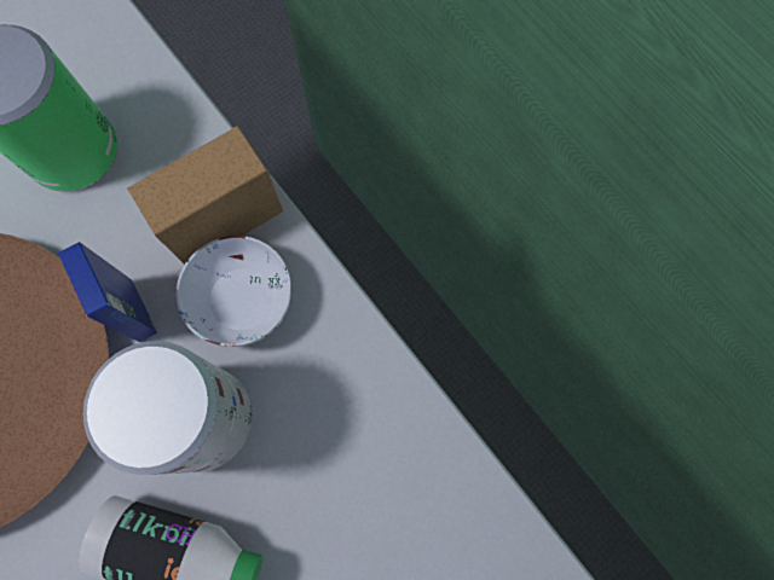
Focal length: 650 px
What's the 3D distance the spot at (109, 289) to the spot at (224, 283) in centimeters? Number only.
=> 9
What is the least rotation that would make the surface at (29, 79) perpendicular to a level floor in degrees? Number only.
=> 90
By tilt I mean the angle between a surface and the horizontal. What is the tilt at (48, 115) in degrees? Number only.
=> 90
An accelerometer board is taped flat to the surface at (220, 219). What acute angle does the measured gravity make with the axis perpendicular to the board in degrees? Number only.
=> 90
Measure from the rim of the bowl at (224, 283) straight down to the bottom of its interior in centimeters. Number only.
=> 3
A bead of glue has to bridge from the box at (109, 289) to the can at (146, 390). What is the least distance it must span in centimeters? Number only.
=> 4
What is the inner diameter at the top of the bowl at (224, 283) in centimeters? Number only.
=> 8
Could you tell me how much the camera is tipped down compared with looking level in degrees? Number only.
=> 75
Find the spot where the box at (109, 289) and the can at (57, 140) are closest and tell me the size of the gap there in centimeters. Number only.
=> 8
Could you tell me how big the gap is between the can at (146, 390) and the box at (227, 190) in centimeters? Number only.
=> 8
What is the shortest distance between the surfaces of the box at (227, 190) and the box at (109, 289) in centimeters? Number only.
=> 4
